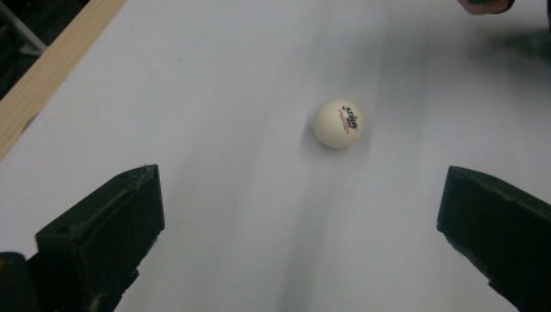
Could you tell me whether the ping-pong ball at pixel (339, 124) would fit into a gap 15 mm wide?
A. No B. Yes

A.

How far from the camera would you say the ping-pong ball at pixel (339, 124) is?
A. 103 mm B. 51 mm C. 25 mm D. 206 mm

D.

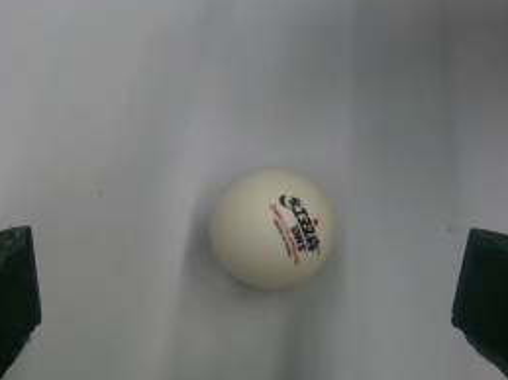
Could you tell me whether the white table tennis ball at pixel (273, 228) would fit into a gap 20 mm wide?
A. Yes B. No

B.

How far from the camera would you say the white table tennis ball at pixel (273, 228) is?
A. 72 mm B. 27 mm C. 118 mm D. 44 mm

C.

